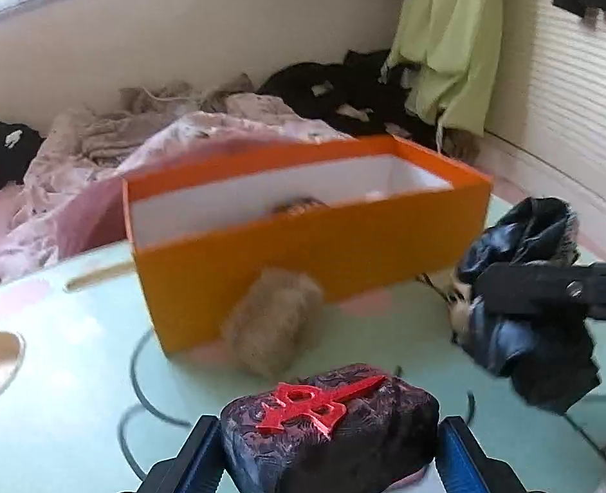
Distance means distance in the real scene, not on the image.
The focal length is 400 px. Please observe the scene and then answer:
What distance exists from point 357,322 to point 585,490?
0.543 feet

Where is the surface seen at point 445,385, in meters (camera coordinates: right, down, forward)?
(0.076, 0.072, 0.192)

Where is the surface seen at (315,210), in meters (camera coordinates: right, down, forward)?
(0.007, -0.019, 0.215)

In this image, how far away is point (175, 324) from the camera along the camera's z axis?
0.211 meters

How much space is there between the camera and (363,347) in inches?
8.64

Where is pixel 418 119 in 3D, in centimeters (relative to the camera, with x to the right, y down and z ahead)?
(37.5, -43.8, 124.8)

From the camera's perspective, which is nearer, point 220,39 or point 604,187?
point 604,187

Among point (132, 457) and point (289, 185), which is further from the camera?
point (289, 185)

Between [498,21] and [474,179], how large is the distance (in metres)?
0.975

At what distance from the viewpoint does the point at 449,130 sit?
1192mm

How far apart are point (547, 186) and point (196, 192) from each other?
3.258 feet

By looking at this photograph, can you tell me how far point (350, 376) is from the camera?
0.364 ft

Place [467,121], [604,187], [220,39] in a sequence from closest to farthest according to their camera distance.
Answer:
[604,187]
[467,121]
[220,39]

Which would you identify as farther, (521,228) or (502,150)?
(502,150)

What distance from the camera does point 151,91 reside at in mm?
1279

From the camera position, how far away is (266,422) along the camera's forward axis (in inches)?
3.72

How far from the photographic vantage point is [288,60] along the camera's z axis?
4.538ft

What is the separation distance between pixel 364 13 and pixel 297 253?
1.477 meters

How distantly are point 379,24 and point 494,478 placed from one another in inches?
64.64

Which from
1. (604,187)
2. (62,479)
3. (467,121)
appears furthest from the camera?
(467,121)

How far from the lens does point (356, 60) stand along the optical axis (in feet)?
4.459

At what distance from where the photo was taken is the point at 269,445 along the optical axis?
87mm

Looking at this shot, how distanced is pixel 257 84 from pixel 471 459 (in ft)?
4.872
